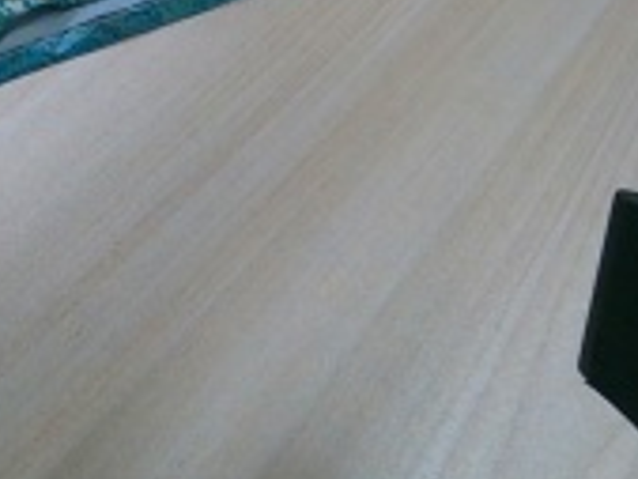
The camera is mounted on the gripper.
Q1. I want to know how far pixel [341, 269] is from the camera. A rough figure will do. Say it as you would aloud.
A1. sixteen centimetres

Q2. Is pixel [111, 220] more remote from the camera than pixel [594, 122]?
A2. no

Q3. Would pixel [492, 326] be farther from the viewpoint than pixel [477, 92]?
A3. no

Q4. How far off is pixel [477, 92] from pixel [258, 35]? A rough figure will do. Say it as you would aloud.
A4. five centimetres

